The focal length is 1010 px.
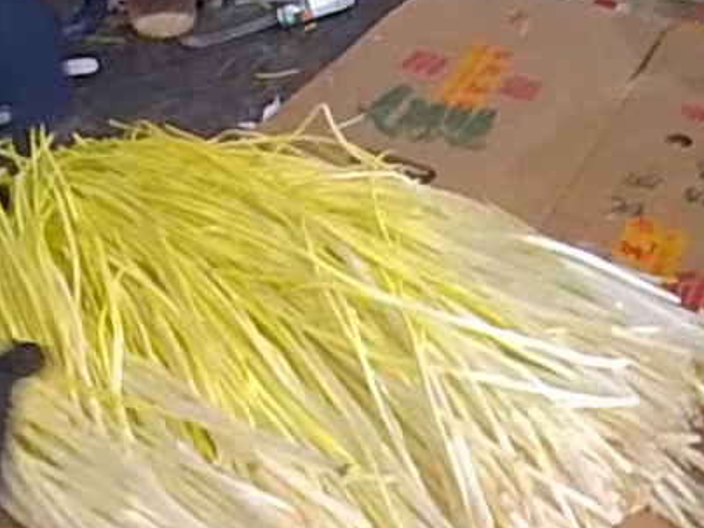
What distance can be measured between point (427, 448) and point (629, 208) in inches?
13.10

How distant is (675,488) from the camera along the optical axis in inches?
23.64

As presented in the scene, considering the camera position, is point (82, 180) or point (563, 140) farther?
point (563, 140)

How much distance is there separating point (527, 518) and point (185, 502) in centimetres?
19.2

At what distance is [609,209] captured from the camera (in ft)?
2.804

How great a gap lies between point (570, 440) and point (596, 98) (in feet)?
1.544

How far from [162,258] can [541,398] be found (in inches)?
11.35

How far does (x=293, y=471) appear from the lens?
1.937 ft

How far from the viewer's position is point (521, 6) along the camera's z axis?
1.106 meters

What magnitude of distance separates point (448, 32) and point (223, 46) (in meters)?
0.251

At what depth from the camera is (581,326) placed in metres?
0.670

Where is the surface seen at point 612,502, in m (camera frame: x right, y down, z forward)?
(0.147, 0.135, 0.572)

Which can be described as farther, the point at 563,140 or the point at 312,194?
the point at 563,140

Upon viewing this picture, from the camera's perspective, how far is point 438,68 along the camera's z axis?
41.40 inches

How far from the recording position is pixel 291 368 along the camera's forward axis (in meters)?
0.657

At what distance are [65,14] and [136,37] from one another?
1.084 ft

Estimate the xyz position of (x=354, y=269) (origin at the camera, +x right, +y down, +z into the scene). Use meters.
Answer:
(0.002, 0.004, 0.695)

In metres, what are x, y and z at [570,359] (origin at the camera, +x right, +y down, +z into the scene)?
(0.140, 0.061, 0.647)

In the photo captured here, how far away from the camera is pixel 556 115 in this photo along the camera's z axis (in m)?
0.965

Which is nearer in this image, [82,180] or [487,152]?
[82,180]

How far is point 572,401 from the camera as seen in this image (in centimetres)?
61.3
